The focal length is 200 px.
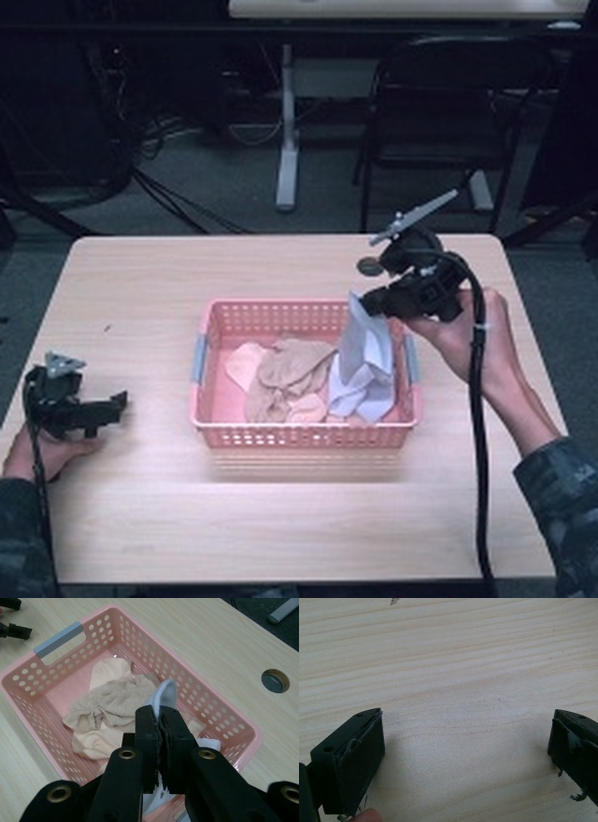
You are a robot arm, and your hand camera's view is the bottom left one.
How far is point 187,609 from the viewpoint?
1.396ft

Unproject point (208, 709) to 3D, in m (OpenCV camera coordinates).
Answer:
(0.085, -0.001, 0.298)

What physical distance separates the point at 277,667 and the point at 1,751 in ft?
1.629

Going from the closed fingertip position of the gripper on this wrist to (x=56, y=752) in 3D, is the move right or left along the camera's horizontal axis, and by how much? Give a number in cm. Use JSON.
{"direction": "left", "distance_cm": 12.0}

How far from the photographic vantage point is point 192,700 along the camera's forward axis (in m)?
0.314

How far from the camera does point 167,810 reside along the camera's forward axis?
27.7 cm

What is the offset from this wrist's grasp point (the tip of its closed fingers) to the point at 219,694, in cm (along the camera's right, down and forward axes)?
(8.6, -2.6, 15.2)

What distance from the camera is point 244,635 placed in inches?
16.03

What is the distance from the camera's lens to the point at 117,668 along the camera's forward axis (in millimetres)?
357

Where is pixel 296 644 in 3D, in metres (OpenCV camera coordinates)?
(0.844, -0.380, 1.210)

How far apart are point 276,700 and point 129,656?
0.270 m

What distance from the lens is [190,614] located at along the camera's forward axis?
1.384ft

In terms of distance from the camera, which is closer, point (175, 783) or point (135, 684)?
point (175, 783)

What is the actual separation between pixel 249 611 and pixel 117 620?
1255 mm

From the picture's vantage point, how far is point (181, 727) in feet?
0.285

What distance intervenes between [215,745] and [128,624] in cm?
22.6

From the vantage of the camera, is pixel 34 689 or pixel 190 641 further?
pixel 190 641

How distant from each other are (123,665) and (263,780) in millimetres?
287

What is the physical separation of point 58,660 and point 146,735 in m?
0.287

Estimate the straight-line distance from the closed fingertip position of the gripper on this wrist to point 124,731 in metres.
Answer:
0.209

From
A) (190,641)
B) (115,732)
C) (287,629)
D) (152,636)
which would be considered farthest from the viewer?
(287,629)

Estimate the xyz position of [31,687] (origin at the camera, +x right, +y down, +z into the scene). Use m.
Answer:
(-0.186, -0.035, 0.308)

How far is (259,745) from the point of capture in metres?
0.244

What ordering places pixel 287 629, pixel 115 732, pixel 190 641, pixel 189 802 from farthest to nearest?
1. pixel 287 629
2. pixel 190 641
3. pixel 115 732
4. pixel 189 802

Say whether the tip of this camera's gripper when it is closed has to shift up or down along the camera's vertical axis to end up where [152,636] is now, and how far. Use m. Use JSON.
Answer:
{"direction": "up", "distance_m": 0.113}

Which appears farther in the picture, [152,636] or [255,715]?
[255,715]

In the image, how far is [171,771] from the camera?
8.0 centimetres
